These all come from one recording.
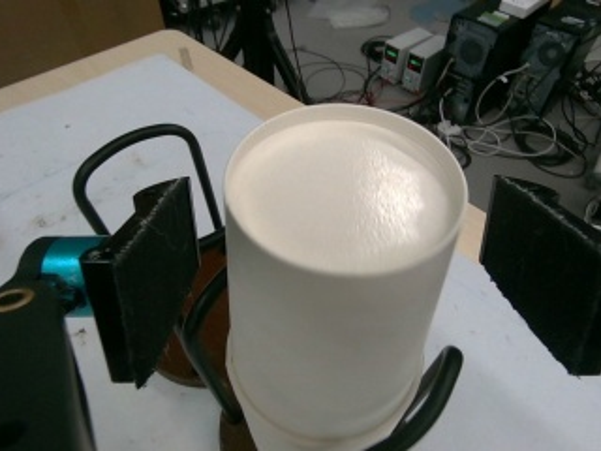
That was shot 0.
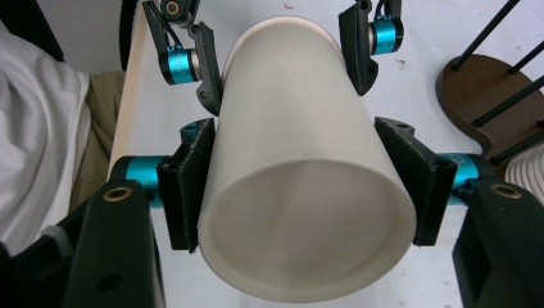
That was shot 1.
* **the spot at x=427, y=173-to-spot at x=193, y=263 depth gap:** 10.8 centimetres
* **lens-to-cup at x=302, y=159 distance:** 6.5 centimetres
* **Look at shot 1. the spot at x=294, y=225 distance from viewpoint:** 7.9 centimetres
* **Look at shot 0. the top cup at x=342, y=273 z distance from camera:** 7.2 centimetres
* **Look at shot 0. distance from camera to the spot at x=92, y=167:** 20.2 centimetres
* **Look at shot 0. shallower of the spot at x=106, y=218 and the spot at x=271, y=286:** The spot at x=271, y=286
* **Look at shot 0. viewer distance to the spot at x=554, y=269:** 8.1 centimetres
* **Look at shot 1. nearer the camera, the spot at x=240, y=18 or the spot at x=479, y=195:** The spot at x=479, y=195
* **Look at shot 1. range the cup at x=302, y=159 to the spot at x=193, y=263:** 15.0 centimetres
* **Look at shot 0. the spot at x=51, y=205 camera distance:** 35.5 centimetres
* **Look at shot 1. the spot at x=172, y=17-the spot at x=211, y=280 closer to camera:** The spot at x=172, y=17
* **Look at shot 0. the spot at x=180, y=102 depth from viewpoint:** 45.5 centimetres
